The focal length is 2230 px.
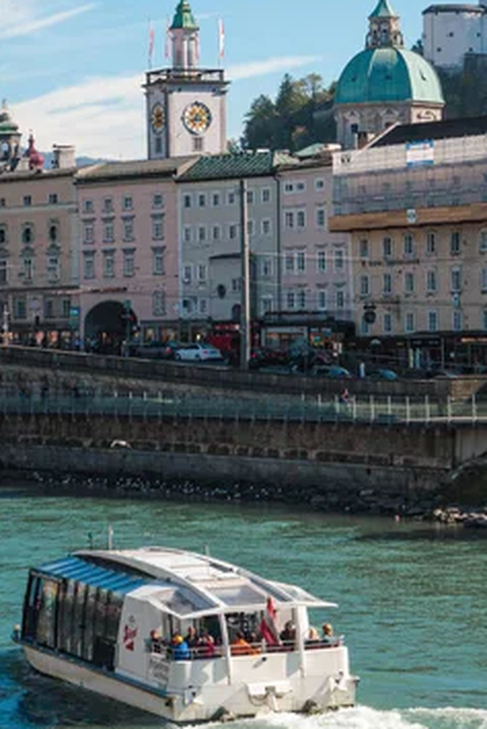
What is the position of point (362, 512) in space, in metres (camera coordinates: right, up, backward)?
(4.26, -5.28, -79.59)

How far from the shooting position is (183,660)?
134 ft

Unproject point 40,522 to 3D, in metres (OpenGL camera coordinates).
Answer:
(-7.02, -5.46, -77.01)

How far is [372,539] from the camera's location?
70.1 metres

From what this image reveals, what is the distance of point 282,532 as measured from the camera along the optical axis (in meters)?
71.9

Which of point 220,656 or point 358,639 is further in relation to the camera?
point 358,639

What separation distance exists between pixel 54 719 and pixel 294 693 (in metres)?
5.02

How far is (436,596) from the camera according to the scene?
5640 centimetres

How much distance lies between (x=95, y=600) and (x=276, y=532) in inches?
1049

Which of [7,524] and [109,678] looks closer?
[109,678]

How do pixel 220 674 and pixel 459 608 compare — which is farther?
pixel 459 608

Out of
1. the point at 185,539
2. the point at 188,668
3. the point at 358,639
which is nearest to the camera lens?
the point at 188,668

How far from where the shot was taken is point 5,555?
66.3 meters

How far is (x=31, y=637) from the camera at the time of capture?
1882 inches

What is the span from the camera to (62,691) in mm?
45830

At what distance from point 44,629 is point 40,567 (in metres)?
1.91

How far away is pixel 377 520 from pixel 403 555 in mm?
11066

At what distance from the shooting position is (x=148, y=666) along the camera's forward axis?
4221 centimetres

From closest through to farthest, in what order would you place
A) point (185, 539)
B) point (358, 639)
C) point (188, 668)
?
point (188, 668)
point (358, 639)
point (185, 539)

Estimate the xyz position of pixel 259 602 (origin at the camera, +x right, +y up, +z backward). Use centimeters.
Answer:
(31, -455, -4261)

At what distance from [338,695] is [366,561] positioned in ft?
74.6

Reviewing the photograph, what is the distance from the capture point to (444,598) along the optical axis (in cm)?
5602

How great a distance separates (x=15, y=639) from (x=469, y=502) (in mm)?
30758
